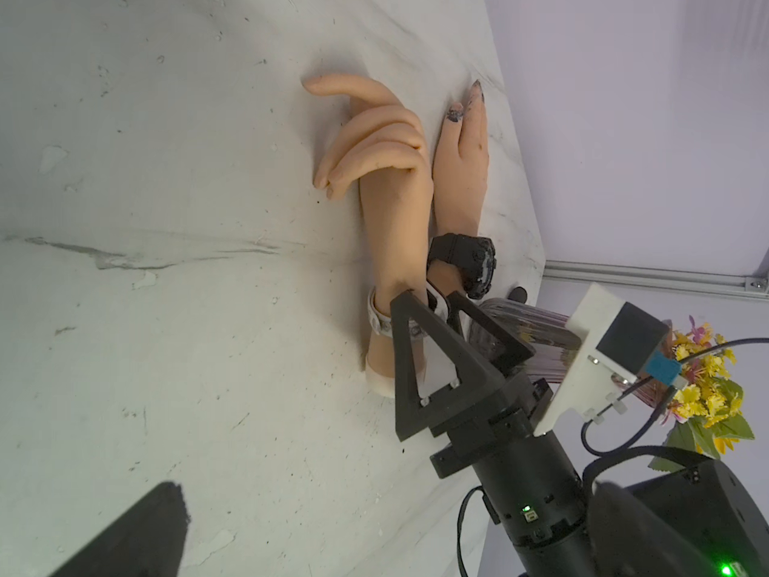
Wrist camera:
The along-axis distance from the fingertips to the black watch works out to 10.8 in.
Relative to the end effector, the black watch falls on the right.
